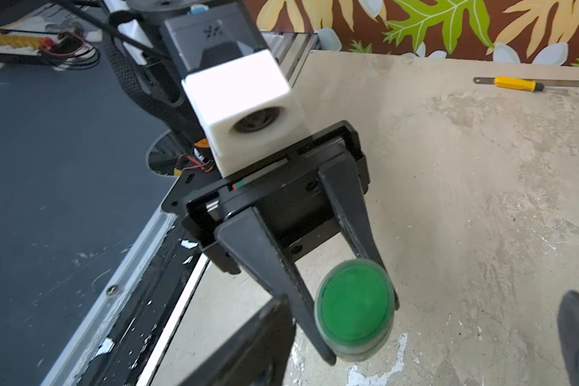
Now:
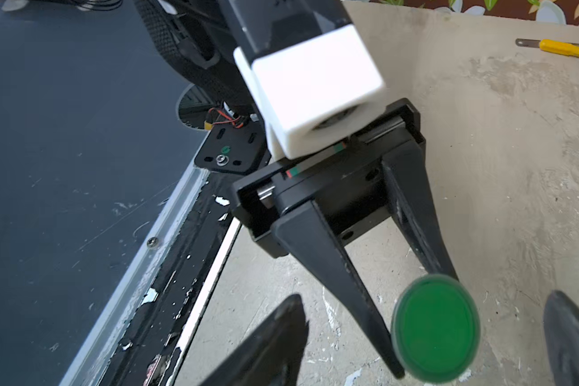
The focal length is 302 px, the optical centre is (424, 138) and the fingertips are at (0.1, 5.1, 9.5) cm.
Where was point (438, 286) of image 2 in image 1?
[360, 268]
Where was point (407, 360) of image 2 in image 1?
[328, 334]
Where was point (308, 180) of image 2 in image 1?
[251, 190]
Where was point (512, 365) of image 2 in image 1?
[475, 385]
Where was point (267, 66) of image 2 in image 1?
[196, 79]
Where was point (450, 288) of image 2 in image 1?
[370, 270]
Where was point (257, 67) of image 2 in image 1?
[189, 80]
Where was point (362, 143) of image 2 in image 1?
[302, 158]
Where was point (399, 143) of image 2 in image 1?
[334, 155]
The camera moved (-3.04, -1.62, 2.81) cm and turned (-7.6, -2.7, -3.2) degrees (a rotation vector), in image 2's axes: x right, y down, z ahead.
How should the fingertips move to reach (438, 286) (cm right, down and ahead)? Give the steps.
In image 1: (360, 268)
Lens distortion: small
Without the rotation = (360, 268) rotated by (7.6, 2.7, 3.2) degrees = (372, 219)
Shift in y = 219 - 286 = -67 px
Pixels from centre = 219 - 138 = 81 px
Depth = (focal length × move down - pixels from centre × move ahead) / shift = (302 × (-1.62) - 81 × 2.81) / (-67) = (-489.24 - 227.61) / (-67) = -716.85 / (-67) = 10.7 cm
Right of the camera ≈ 0.5 cm
Down from the camera ≈ 4.9 cm
From the fingertips = (right, down, depth) - fingertips = (0.5, 4.9, 10.7) - (0.1, 5.1, 9.5) = (0.4, -0.2, 1.2) cm
Is that point where the fingertips would close? maybe
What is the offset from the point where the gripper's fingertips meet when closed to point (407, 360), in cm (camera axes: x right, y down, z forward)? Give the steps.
In image 1: (328, 334)
Lens distortion: small
Without the rotation = (328, 334) rotated by (7.6, 2.7, 3.2) degrees = (341, 274)
Shift in y = 274 - 360 = -86 px
Pixels from centre = 274 - 138 = 136 px
Depth = (focal length × move down - pixels from centre × move ahead) / shift = (302 × (-1.62) - 136 × 2.81) / (-86) = (-489.24 - 382.16) / (-86) = -871.4 / (-86) = 10.1 cm
Right of the camera ≈ -0.6 cm
Down from the camera ≈ 6.9 cm
From the fingertips = (right, down, depth) - fingertips = (-0.6, 6.9, 10.1) - (0.1, 5.1, 9.5) = (-0.7, 1.8, 0.6) cm
Is that point where the fingertips would close? no
